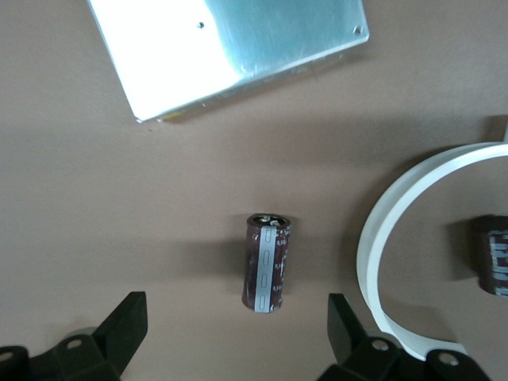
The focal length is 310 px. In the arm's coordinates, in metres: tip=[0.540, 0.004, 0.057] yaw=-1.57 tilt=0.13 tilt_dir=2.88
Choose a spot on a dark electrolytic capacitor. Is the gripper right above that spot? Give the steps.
Dark electrolytic capacitor: at (268, 230)
Going straight down, the gripper lands at: (243, 273)
Gap right in the picture ≈ 0.017 m
Gap up in the picture ≈ 0.031 m
Picture right, in the arm's axes = (cos(yaw), sin(yaw)) = (cos(-1.57), sin(-1.57)) = (0.001, -1.000)
Picture up, in the arm's axes = (-sin(yaw), cos(yaw)) = (1.000, 0.001)
Move = gap right × picture right + gap up × picture up = 0.017 × (0.001, -1.000) + 0.031 × (1.000, 0.001) = (0.031, -0.017) m
Target = tip + move = (0.540, 0.004) + (0.031, -0.017) = (0.571, -0.013) m
Length of the move = √(0.031² + (-0.017)²) = 0.035 m
Lined up (within 0.02 m)? 0.035 ≥ 0.02, so no
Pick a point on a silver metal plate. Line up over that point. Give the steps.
Silver metal plate: at (180, 53)
Going straight down, the gripper lands at: (243, 273)
Gap right in the picture ≈ -0.028 m
Gap up in the picture ≈ 0.133 m
Picture right, in the arm's axes = (cos(yaw), sin(yaw)) = (cos(-1.57), sin(-1.57)) = (0.001, -1.000)
Picture up, in the arm's axes = (-sin(yaw), cos(yaw)) = (1.000, 0.001)
Move = gap right × picture right + gap up × picture up = -0.028 × (0.001, -1.000) + 0.133 × (1.000, 0.001) = (0.133, 0.028) m
Target = tip + move = (0.540, 0.004) + (0.133, 0.028) = (0.673, 0.032) m
Length of the move = √(0.133² + 0.028²) = 0.136 m
Lined up to begin with (within 0.02 m)? 0.136 ≥ 0.02, so no
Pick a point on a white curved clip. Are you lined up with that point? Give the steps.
White curved clip: at (422, 176)
Going straight down, the gripper lands at: (243, 273)
Gap right in the picture ≈ 0.110 m
Gap up in the picture ≈ 0.065 m
Picture right, in the arm's axes = (cos(yaw), sin(yaw)) = (cos(-1.57), sin(-1.57)) = (0.001, -1.000)
Picture up, in the arm's axes = (-sin(yaw), cos(yaw)) = (1.000, 0.001)
Move = gap right × picture right + gap up × picture up = 0.110 × (0.001, -1.000) + 0.065 × (1.000, 0.001) = (0.065, -0.110) m
Target = tip + move = (0.540, 0.004) + (0.065, -0.110) = (0.605, -0.106) m
Length of the move = √(0.065² + (-0.110)²) = 0.128 m
Lined up (within 0.02 m)? 0.128 ≥ 0.02, so no
